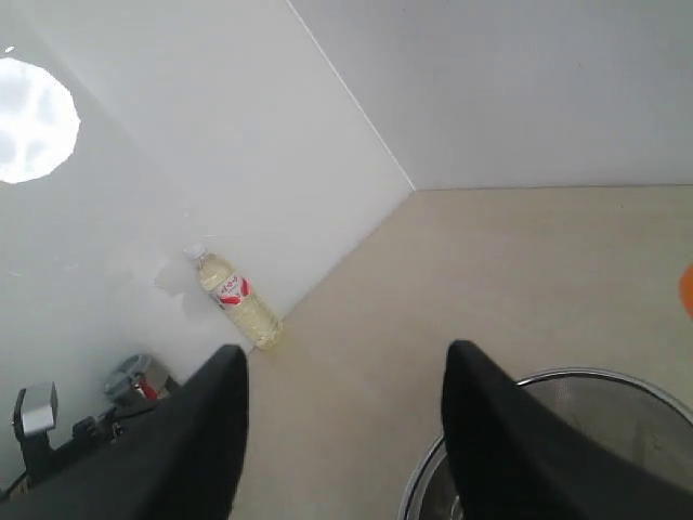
Okay, how far behind pixel 590,282 does pixel 318,186 sit?
(1) 420mm
(2) 215mm
=> (1)
Okay, how far behind pixel 432,393 does pixel 428,69 sit?
(1) 423mm
(2) 219mm
(3) 114mm
=> (2)
Okay, how far behind pixel 566,415 does pixel 57,92 sit?
(1) 1412mm
(2) 2737mm
(3) 728mm
(4) 376mm
=> (4)
depth of pixel 366,476
(1) 348mm
(2) 921mm
(3) 566mm
(4) 214mm
=> (3)
Say how far pixel 566,415 is from pixel 318,186.
(1) 1254mm
(2) 690mm
=> (2)
How far is it from pixel 57,92 over to pixel 428,69?
(1) 554mm
(2) 339mm
=> (1)
Any idea how far pixel 366,476 is from pixel 590,282?
(1) 151mm
(2) 704mm
(3) 326mm
(4) 70mm
=> (3)
